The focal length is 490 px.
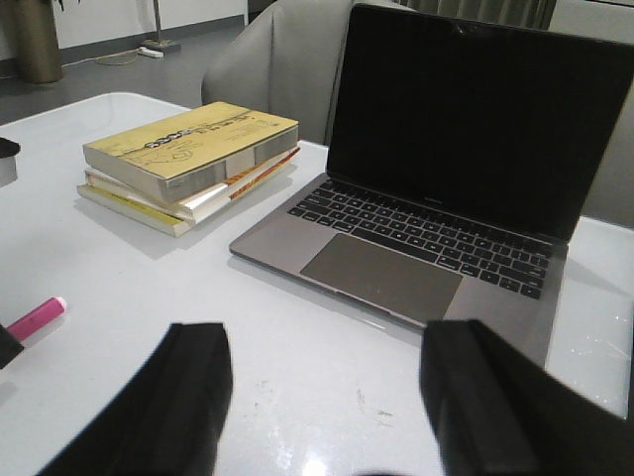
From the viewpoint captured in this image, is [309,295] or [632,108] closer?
[309,295]

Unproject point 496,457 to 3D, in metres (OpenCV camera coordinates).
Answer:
(0.027, 0.034, 0.073)

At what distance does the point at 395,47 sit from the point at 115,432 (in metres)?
0.54

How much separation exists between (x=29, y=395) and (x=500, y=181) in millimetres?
482

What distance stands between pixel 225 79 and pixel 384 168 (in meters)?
0.50

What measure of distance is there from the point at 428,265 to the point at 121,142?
0.37 m

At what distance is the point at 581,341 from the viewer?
424 millimetres

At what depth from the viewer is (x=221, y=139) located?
567 mm

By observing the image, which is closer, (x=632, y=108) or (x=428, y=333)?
(x=428, y=333)

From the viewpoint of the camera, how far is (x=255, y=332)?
409 mm

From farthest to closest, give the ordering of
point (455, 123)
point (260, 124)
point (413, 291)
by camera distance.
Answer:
1. point (260, 124)
2. point (455, 123)
3. point (413, 291)

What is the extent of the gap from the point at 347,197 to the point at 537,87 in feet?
0.76

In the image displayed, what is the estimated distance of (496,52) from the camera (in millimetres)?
501

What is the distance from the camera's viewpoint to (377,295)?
1.451ft

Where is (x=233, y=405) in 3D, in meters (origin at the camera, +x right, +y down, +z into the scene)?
(-0.057, 0.127, 0.349)

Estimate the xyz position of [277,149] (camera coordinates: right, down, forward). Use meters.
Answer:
(-0.045, -0.097, 0.611)

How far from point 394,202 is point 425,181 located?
0.04 m

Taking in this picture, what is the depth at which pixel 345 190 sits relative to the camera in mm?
602

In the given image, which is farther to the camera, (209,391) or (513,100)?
(513,100)

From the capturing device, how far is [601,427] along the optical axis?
0.07 m

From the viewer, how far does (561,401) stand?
80 millimetres

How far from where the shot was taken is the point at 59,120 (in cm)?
75.9

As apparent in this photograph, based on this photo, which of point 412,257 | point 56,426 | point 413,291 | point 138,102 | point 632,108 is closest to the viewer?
point 56,426
